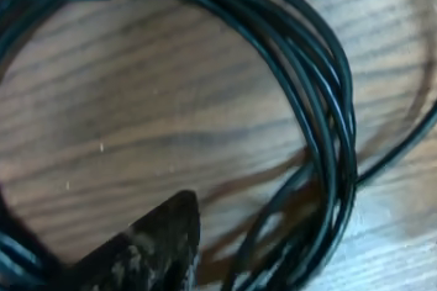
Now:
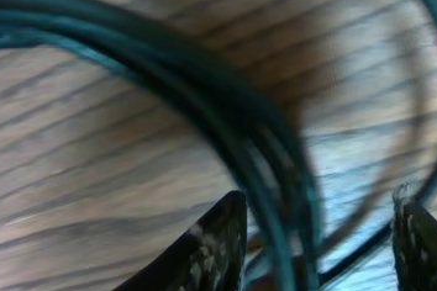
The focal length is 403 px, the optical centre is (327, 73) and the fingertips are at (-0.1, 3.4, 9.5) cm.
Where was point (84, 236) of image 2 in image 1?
[172, 145]
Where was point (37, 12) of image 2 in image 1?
out of view
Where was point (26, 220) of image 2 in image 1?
[129, 130]
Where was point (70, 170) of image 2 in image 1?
[166, 92]
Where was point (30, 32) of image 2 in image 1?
out of view
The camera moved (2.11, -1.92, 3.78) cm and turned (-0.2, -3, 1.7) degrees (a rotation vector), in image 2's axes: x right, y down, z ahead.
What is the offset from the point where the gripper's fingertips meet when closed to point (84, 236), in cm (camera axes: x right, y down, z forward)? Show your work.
Match in image 1: (172, 145)
Lens distortion: small
Corrected for the turn = (172, 145) rotated by (0.2, 3, -1.7) degrees = (198, 146)
Disparity in x = 198 − 84 = 114 px
Pixels from centre = 198 − 327 = -129 px
Depth = (focal length × move right − pixels from centre × move ahead) ÷ disparity = (403 × 2.11 − (-129) × 3.78) ÷ 114 = (850.33 − (-487.62)) ÷ 114 = 1337.95 ÷ 114 = 11.7 cm
Right of the camera = (x − centre x) × depth ÷ focal length = (84 − 327) × 11.7 ÷ 403 = -7.1 cm
Down from the camera = (y − centre y) × depth ÷ focal length = (236 − 73) × 11.7 ÷ 403 = 4.7 cm
Offset = (right, down, depth) − fingertips = (-7.1, 4.7, 11.7) − (-0.1, 3.4, 9.5) = (-7.0, 1.3, 2.2) cm
Is that point where the fingertips would close? no
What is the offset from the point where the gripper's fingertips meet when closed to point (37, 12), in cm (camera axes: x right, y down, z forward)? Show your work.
Match in image 1: out of view, so can't triangulate
Depth ≈ 9.6 cm
Right of the camera = (x − centre x) × depth ÷ focal length = (37 − 327) × 9.6 ÷ 403 = -6.9 cm
Down from the camera = (y − centre y) × depth ÷ focal length = (12 − 73) × 9.6 ÷ 403 = -1.5 cm
Offset = (right, down, depth) − fingertips = (-6.9, -1.5, 9.6) − (-0.1, 3.4, 9.5) = (-6.8, -4.9, 0.1) cm
Is that point where the fingertips would close? no
